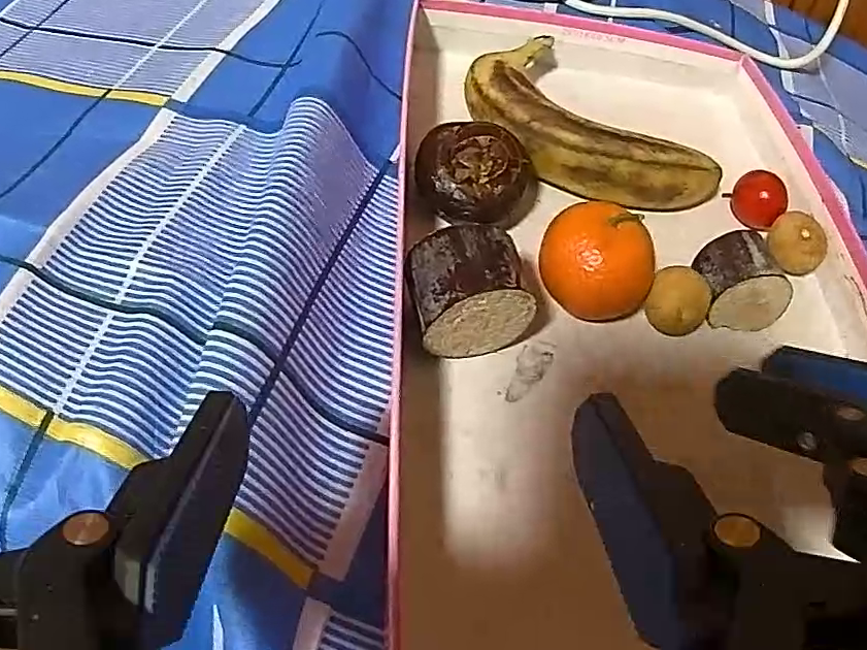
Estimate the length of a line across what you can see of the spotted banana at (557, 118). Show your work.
Actual size ~ 10.8 cm
Opposite edges: (477, 59), (682, 210)
Apparent size = sqrt((682 - 477)**2 + (210 - 59)**2) = 255 px
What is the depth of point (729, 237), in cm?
20.4
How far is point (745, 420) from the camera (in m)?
0.14
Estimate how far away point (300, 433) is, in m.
0.16
